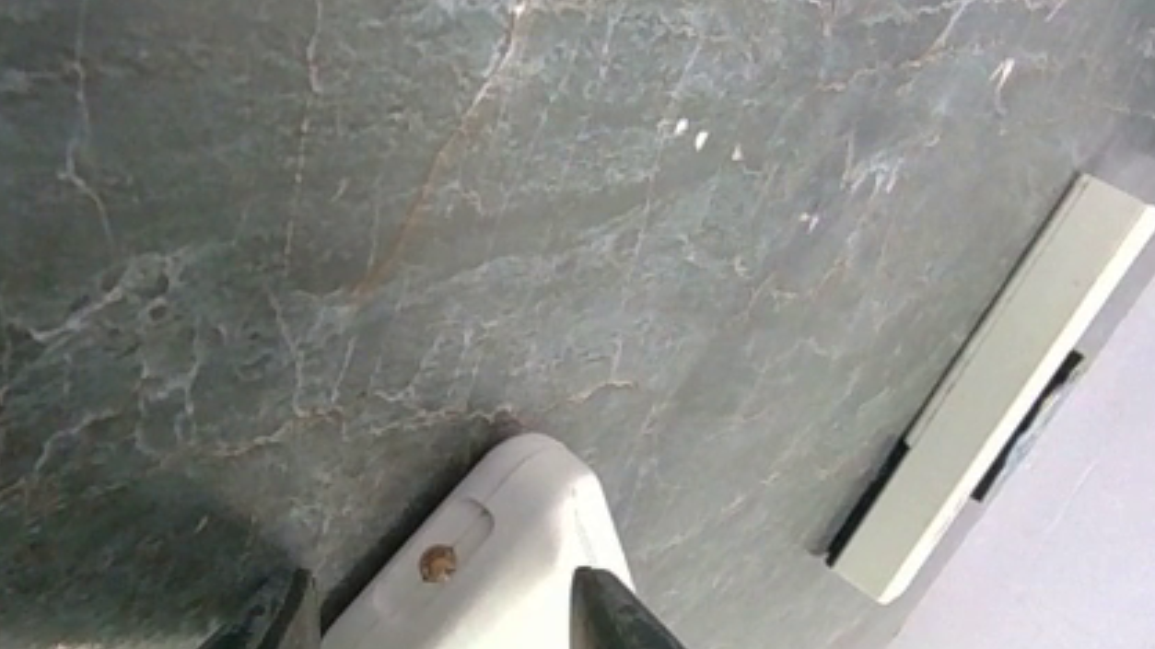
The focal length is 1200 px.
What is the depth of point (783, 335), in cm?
24.0
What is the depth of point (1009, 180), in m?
0.30
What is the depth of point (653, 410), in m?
0.21
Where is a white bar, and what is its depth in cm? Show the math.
Pixel: (1095, 233)
Edges: (854, 581), (1124, 194)
Size in the image = √((1124 - 854)² + (581 - 194)²) = 472 px
True size ≈ 14.8 cm
Depth = focal length · true size / size in the image = 1200 · 14.8 / 472 = 37.6 cm
